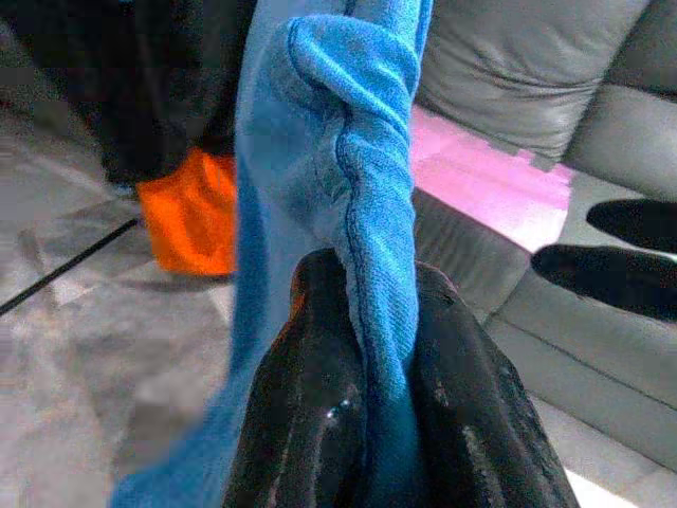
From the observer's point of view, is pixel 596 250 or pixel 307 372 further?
pixel 596 250

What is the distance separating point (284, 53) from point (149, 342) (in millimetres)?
950

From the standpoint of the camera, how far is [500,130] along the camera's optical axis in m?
1.102

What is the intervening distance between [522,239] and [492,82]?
1.652 feet

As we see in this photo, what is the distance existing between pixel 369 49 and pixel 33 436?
926 millimetres

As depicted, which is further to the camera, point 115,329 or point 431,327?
point 115,329

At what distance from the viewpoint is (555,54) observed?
965mm

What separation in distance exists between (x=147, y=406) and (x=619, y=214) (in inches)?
33.48

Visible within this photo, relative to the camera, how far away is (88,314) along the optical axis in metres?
0.934

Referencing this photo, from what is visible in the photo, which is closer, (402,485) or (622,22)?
(402,485)

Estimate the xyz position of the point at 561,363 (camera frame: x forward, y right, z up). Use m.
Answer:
(0.872, 0.448, -0.222)

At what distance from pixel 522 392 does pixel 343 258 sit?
3.3cm

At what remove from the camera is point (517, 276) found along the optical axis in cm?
80.5

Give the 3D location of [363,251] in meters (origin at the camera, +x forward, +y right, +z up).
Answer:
(0.065, 0.003, 0.001)

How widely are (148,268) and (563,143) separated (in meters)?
1.077

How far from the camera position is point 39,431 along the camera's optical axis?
751 millimetres

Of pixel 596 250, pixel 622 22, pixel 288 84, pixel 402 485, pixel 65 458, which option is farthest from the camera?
pixel 622 22

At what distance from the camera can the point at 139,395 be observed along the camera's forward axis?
83.3cm

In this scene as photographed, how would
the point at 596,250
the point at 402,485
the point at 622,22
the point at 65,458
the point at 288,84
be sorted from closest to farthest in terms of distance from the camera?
the point at 402,485 → the point at 288,84 → the point at 596,250 → the point at 65,458 → the point at 622,22

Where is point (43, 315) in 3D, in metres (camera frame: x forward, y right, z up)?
(0.909, -0.635, -0.130)

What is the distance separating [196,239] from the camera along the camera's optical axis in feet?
2.857

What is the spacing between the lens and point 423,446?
57 mm

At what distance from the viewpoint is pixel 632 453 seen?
94.4 centimetres
